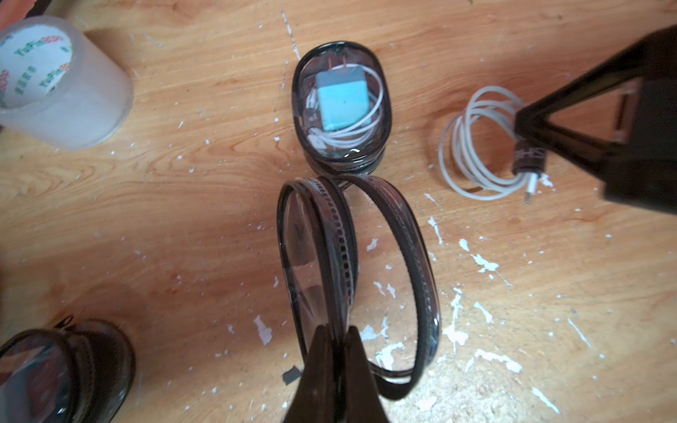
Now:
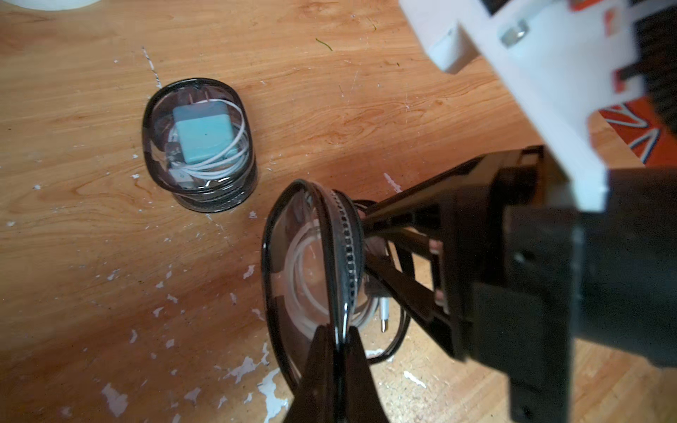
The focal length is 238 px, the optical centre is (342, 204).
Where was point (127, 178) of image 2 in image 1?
[270, 140]
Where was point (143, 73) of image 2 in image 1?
[282, 38]
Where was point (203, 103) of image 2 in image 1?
[341, 69]
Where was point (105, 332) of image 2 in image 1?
[256, 273]
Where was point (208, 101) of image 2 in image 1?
[345, 66]
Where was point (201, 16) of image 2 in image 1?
out of view
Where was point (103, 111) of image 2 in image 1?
[251, 75]
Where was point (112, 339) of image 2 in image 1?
[260, 280]
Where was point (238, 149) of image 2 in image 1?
[372, 119]
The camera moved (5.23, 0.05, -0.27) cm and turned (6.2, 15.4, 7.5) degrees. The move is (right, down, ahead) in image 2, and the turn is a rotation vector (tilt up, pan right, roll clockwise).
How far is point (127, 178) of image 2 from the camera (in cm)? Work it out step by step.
Same point in image 1: (270, 140)
Lens distortion: small
With the camera's turn undone = (270, 140) rotated by (-6.2, -15.4, -7.5) degrees = (187, 176)
Disparity in x = 187 - 127 = 60 px
Pixels from centre = 187 - 342 = -155 px
Depth = (focal length * move right - pixels from centre * move ahead) / disparity = (238 * 5.23 - (-155) * (-0.27)) / 60 = (1244.74 - 41.85) / 60 = 1202.89 / 60 = 20.0 cm
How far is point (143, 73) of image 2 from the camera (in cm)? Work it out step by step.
Same point in image 1: (282, 38)
Lens distortion: small, but non-square pixels can throw off triangulation
Depth by eye ~ 23.5 cm
